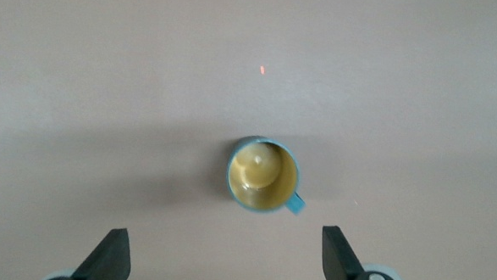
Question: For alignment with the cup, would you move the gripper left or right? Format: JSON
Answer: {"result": "right"}

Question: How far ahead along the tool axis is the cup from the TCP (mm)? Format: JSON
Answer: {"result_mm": 286}

